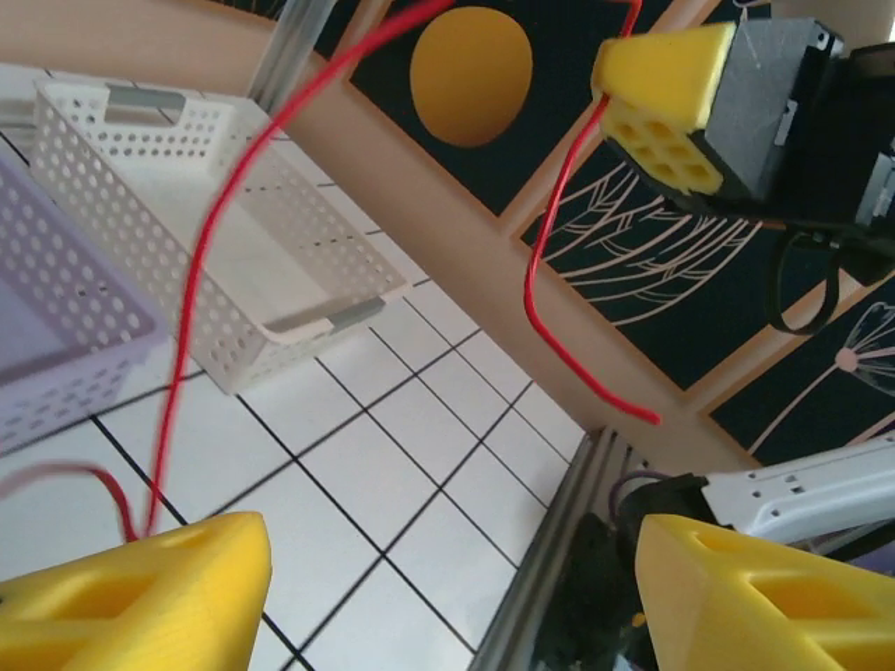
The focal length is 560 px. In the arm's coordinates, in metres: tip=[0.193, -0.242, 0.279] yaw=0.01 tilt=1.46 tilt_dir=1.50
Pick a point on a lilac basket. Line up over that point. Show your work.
Lilac basket: at (79, 325)
Spot straight below the gripper: below the image
Gap right in the image ~ -0.134 m
Gap up in the image ~ 0.245 m
Image right, in the arm's axes = (cos(yaw), sin(yaw)) = (cos(0.01), sin(0.01)) = (1.000, 0.010)
Image up, in the arm's axes = (-sin(yaw), cos(yaw)) = (-0.010, 1.000)
Move = gap right * image right + gap up * image up = -0.134 * (1.000, 0.010) + 0.245 * (-0.010, 1.000) = (-0.136, 0.244) m
New position = tip + move = (0.193, -0.242) + (-0.136, 0.244) = (0.057, 0.002) m
Distance to move = sqrt((-0.136)**2 + 0.244**2) = 0.279 m
Already lined up (within 0.02 m)? 0.279 >= 0.02, so no
